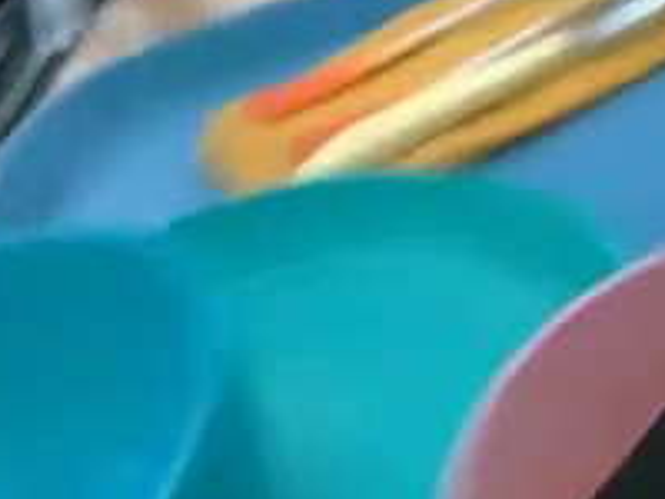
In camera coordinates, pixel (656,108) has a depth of 14.3 in.
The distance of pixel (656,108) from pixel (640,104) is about 0.3 in.
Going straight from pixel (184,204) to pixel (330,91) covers 2.8 in.
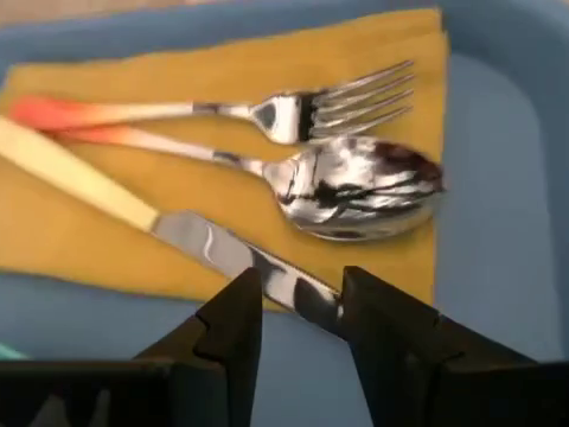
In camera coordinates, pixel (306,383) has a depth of 5.4 in.
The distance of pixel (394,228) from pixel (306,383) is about 2.5 in.
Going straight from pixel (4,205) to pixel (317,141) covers 5.9 in.
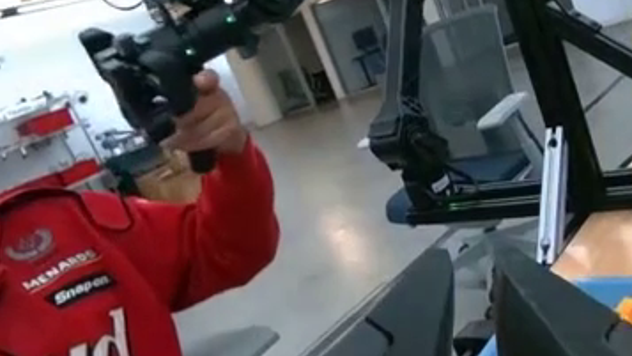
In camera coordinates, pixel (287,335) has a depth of 106.2 in.
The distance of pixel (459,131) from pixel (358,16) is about 120.0 in.
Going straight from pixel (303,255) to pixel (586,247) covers 123.9 in.
